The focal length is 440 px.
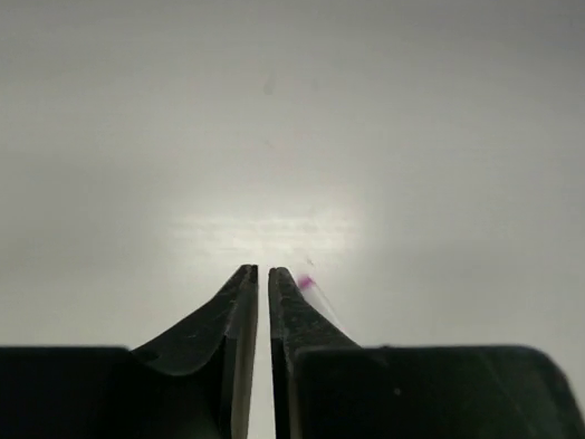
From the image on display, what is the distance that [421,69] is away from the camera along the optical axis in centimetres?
44.3

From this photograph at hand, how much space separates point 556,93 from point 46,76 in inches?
20.09

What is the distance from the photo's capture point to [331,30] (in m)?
0.42

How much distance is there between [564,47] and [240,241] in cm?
45.6

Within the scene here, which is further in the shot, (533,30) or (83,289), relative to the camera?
(533,30)

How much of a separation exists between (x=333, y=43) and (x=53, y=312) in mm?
334

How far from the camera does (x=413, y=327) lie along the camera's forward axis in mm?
363

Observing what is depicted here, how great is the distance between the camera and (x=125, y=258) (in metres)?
0.31

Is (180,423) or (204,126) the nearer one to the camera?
(180,423)

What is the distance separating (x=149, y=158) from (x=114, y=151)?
0.086 feet

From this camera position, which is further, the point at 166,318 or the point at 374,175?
the point at 374,175

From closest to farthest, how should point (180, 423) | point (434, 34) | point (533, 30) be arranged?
point (180, 423) → point (434, 34) → point (533, 30)

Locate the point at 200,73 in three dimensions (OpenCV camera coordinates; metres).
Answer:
(-0.079, -0.125, 0.372)

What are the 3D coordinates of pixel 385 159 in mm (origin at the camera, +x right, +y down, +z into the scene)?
(84, -55, 401)

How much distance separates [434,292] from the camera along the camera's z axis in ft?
1.24

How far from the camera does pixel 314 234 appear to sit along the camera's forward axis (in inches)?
14.22

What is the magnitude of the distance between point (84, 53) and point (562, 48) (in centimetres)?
51.6

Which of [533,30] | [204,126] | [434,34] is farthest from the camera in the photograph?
[533,30]

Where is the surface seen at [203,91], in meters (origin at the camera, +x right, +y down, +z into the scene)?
(-0.075, -0.108, 0.368)

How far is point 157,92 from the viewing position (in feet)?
1.17

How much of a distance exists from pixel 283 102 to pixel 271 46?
57mm

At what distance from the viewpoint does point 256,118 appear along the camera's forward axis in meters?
0.37

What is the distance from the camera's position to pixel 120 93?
347 mm
